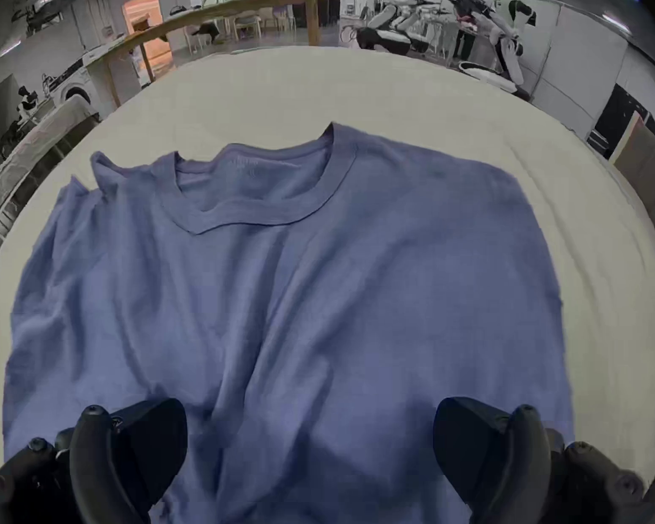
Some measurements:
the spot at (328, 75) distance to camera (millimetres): 362
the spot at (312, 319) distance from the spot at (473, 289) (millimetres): 110
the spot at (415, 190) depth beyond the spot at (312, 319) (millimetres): 53
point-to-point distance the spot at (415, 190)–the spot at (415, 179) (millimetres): 13
